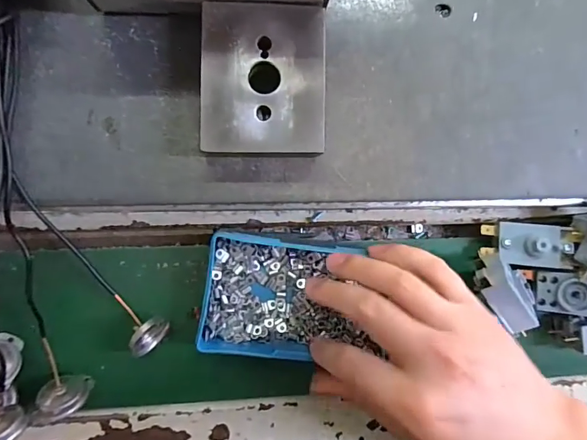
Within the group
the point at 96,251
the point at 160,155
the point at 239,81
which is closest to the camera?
the point at 239,81

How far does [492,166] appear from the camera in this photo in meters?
0.26

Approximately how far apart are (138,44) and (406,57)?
0.16m

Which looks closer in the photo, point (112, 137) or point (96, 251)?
point (112, 137)

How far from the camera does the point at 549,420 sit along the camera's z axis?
0.722 ft

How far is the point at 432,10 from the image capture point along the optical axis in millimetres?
253

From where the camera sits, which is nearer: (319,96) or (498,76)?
(319,96)

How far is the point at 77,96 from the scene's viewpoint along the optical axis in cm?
23.7

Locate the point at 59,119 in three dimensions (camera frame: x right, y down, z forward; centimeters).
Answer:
(-12.9, -5.6, 23.7)

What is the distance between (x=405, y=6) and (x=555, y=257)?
0.19 meters

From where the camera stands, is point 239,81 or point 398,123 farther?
point 398,123

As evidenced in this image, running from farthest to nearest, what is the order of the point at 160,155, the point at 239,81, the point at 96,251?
the point at 96,251 → the point at 160,155 → the point at 239,81

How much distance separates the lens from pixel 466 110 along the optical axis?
260mm

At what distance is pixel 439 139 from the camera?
25.9 centimetres

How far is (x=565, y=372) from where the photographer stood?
30.6cm

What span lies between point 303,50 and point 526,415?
219 mm

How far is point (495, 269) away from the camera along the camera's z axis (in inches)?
10.43

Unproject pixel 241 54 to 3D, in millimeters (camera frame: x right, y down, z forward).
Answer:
(-27, -89, 221)

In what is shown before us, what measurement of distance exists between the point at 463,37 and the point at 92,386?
31.4cm

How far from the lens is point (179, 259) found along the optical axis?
0.928 feet

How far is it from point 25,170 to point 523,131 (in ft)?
0.96

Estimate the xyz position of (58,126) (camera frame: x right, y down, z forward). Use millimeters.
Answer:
(-129, -52, 237)
